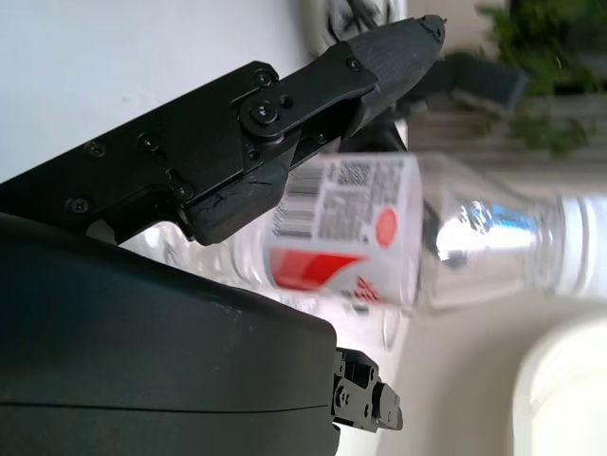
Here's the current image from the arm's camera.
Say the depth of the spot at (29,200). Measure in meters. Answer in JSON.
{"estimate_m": 0.063}
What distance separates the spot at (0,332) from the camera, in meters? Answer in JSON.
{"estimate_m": 0.043}
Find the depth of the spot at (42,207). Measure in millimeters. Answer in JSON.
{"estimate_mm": 63}
